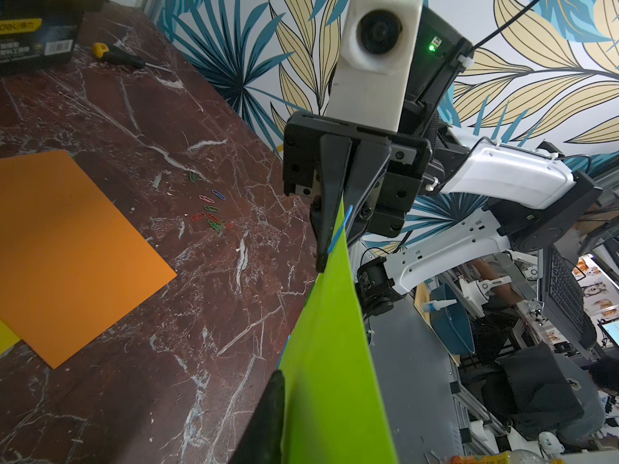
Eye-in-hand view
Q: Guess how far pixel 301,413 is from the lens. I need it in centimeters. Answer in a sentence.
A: It's roughly 7.8 cm from the lens.
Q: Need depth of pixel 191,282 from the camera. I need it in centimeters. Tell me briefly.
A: Depth: 37.8 cm.
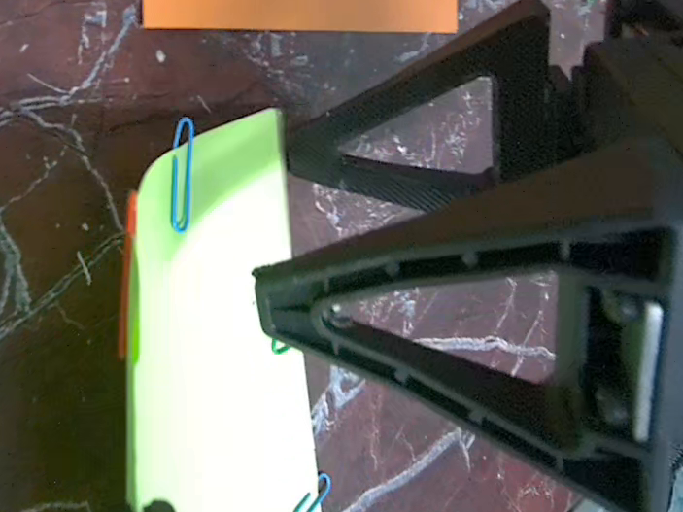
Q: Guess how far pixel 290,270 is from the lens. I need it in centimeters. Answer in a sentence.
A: It's roughly 15.0 cm from the lens.
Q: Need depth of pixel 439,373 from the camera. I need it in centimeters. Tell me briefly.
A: Depth: 15.6 cm.
